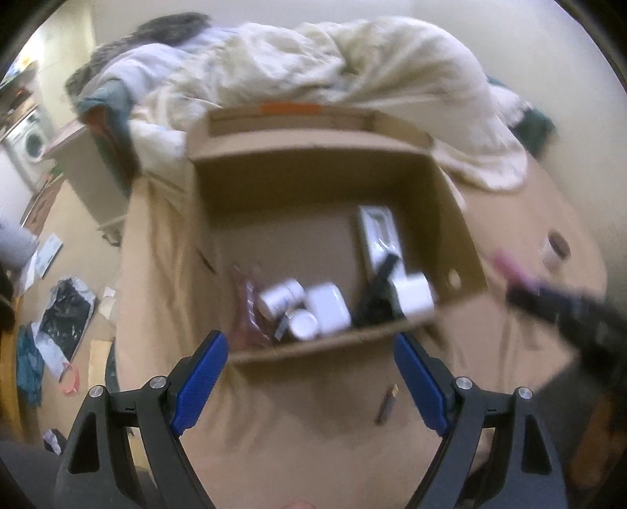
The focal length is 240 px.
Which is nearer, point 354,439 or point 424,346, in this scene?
point 354,439

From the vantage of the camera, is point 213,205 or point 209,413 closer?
point 209,413

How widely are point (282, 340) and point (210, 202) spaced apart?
0.576 feet

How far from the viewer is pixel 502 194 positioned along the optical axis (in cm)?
42.1

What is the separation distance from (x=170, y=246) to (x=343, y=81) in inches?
18.25

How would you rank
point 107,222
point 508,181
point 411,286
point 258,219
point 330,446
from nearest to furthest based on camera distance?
1. point 330,446
2. point 411,286
3. point 258,219
4. point 508,181
5. point 107,222

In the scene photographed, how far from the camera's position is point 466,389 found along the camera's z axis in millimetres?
63

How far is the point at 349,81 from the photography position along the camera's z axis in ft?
1.292

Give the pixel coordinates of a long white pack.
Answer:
[380,231]

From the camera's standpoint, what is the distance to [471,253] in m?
0.223

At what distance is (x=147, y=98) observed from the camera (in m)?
0.296

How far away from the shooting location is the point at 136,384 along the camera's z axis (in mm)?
203

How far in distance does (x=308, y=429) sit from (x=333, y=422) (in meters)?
0.026

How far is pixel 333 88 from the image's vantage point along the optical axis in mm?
391

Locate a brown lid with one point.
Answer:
(554, 246)

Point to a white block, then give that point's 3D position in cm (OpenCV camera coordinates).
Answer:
[328,309], at (1.9, 4.6, 25.3)

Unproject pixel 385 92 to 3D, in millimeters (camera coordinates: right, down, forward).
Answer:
(156, -362, 391)

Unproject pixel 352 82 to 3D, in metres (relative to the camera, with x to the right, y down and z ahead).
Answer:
(0.085, -0.382, 0.389)

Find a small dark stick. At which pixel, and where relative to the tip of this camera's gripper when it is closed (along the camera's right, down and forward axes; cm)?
[386, 405], offset (8.1, 11.4, 8.7)

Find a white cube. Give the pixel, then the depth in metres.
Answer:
(416, 291), 0.243 metres

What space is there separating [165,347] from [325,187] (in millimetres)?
273

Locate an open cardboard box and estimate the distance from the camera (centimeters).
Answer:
[455,218], 23.9 centimeters

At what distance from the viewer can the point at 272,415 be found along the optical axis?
207 mm
